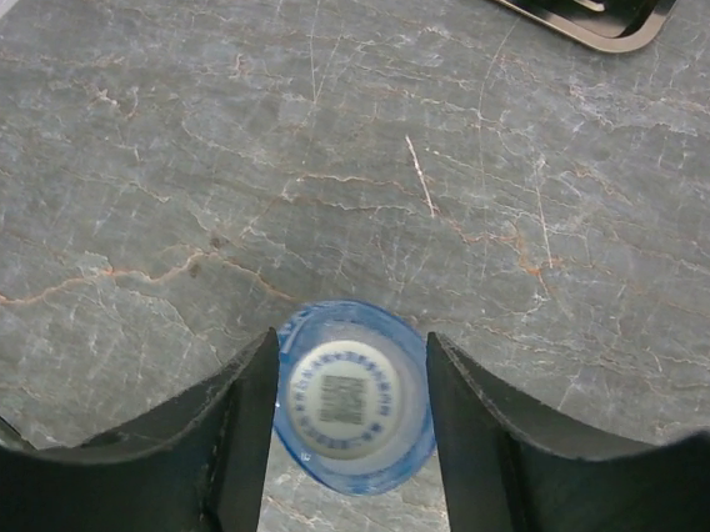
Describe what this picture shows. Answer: A round blue and white object sits between two black gripper fingers on a grey, veined stone-like surface, with part of a metallic tray at the top right.
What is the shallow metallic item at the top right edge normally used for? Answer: Holding or carrying things
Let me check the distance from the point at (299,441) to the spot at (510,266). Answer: 23.2 cm
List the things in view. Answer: Black gripper fingers, round blue and white object, part of a metallic tray, grey veined surface
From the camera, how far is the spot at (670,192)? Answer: 34.7 cm
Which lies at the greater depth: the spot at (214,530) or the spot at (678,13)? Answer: the spot at (678,13)
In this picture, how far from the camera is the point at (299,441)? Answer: 15.3 cm
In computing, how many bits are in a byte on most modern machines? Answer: Eight
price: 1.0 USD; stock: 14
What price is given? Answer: 1.0 USD
